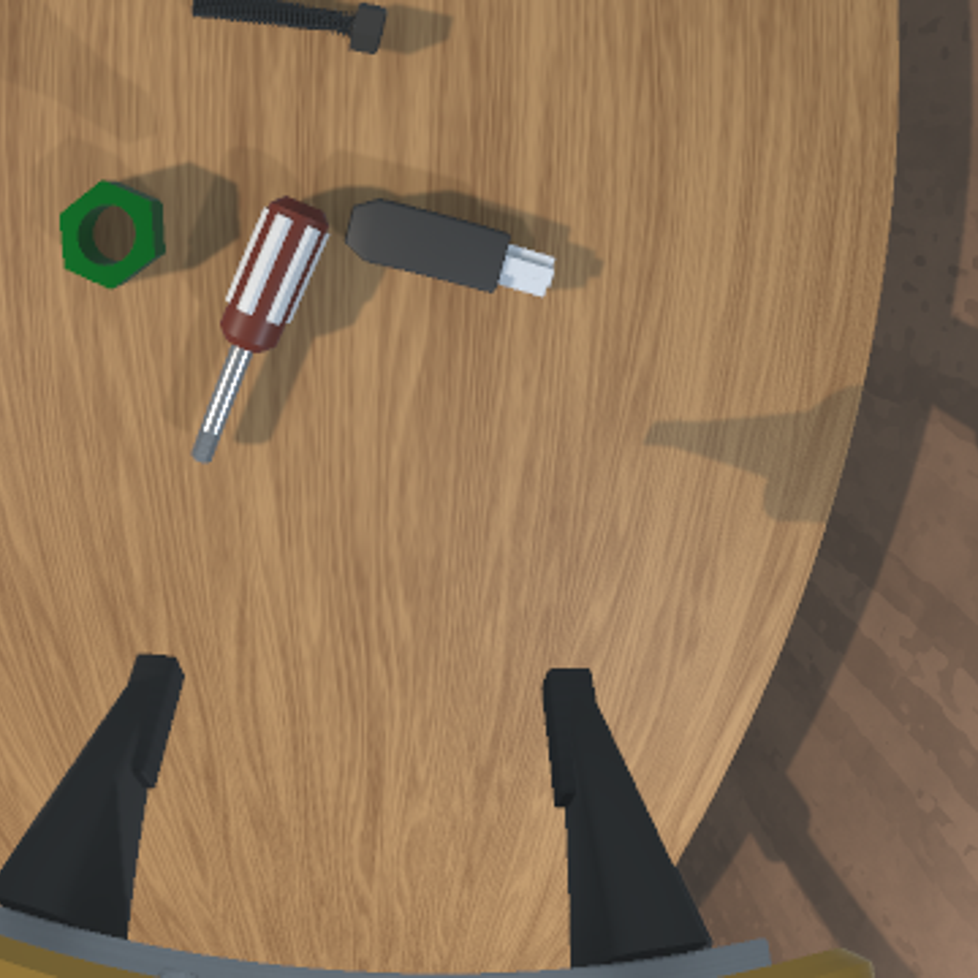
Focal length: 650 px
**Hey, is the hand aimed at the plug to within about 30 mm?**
nope

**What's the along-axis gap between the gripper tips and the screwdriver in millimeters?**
For the fingertips to be even with the screwdriver, the arm must advance 83 mm.

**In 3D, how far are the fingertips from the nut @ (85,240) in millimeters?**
The Euclidean distance from the gripper fingertips to the nut @ (85,240) is 133 mm.

